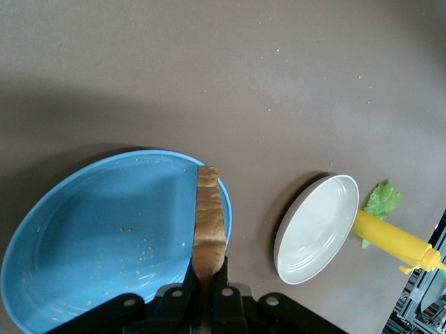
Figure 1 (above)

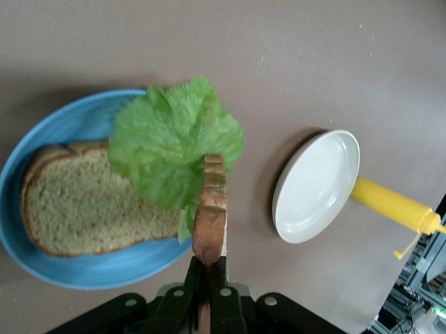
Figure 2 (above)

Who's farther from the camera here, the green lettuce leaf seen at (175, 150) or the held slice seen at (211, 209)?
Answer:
The green lettuce leaf
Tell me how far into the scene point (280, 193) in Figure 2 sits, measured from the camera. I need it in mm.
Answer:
About 380 millimeters
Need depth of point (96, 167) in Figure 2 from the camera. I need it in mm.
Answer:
About 223 millimeters
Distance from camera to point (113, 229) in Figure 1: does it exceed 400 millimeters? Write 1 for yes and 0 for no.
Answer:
0
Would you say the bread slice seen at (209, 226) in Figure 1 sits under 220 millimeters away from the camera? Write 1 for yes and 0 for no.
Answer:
1
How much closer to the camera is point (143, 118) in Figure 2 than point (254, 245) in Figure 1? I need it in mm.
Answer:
200 millimeters
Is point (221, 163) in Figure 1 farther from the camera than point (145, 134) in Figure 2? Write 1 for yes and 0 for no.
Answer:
1
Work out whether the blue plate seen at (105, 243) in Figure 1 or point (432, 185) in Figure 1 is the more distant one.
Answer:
Point (432, 185) in Figure 1
